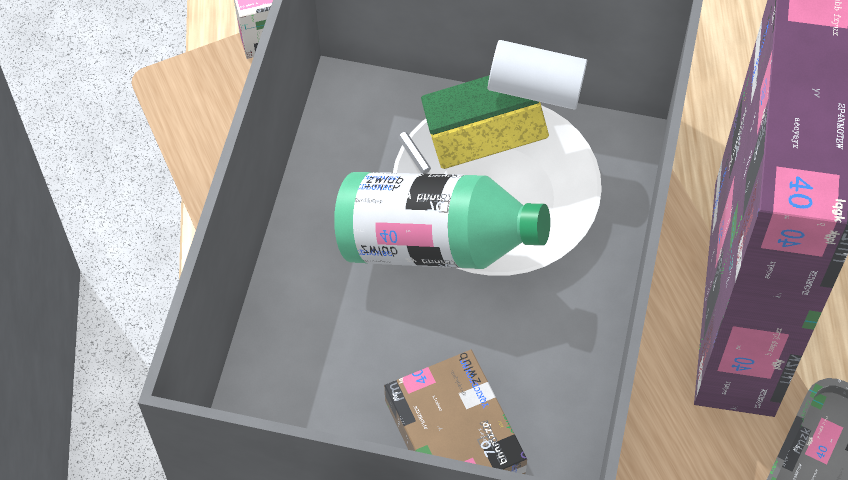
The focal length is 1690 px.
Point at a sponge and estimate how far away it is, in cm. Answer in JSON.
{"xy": [480, 122], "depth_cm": 126.8}
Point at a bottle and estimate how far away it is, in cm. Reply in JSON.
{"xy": [433, 220], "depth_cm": 120.2}
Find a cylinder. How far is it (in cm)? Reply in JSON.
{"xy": [537, 74], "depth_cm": 123.2}
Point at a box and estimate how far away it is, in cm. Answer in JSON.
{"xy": [454, 415], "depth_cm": 120.2}
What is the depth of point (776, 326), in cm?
111.2
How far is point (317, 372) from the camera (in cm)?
125.1
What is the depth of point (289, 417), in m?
1.23
